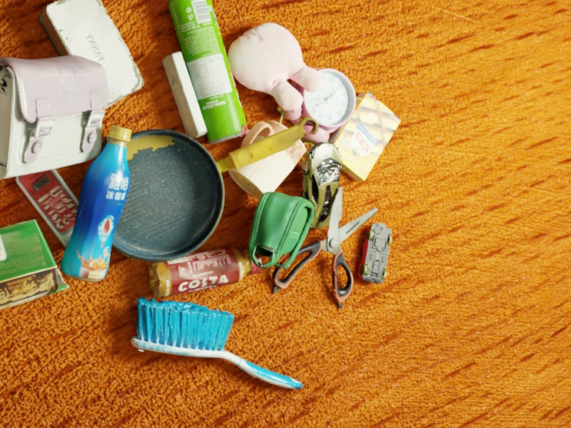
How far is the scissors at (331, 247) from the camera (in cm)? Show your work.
Opposite edges: (339, 188), (278, 290)
True size across the view ~ 20.0 cm
Size in the image = sqrt((339 - 278)**2 + (290 - 188)**2) = 119 px
Focal length ~ 710 px
Distance from the camera = focal length * true size / size in the image = 710 * 20.0 / 119 = 119.3 cm
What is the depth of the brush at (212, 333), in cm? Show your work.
Opposite edges: (131, 339), (301, 384)
True size across the view ~ 27.7 cm
Size in the image = sqrt((301 - 131)**2 + (384 - 339)**2) = 176 px
Distance from the camera = focal length * true size / size in the image = 710 * 27.7 / 176 = 111.7 cm
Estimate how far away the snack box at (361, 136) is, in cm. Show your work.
Opposite edges: (387, 107), (342, 169)
True size across the view ~ 13.6 cm
Size in the image = sqrt((387 - 342)**2 + (169 - 107)**2) = 77 px
Distance from the camera = focal length * true size / size in the image = 710 * 13.6 / 77 = 125.4 cm
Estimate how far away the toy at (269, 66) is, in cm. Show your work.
Opposite edges: (239, 36), (312, 90)
True size across the view ~ 14.8 cm
Size in the image = sqrt((312 - 239)**2 + (90 - 36)**2) = 91 px
Distance from the camera = focal length * true size / size in the image = 710 * 14.8 / 91 = 115.5 cm
